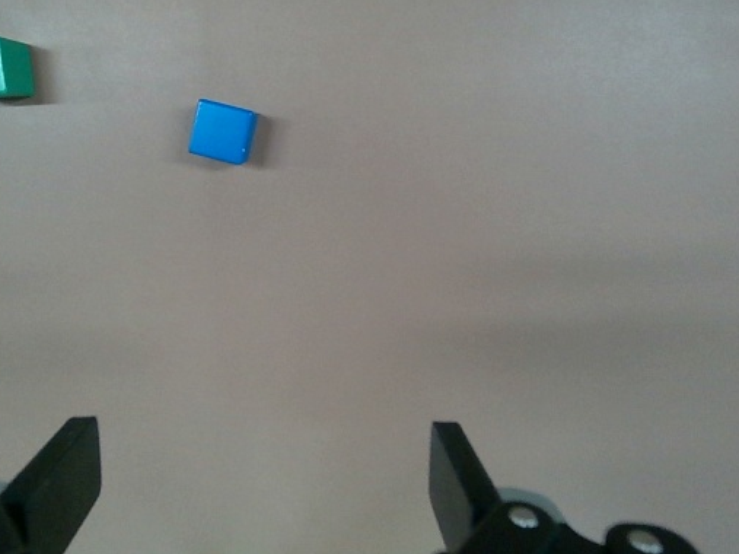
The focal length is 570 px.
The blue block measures 5.5 centimeters across.
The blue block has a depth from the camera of 50.5 centimeters.
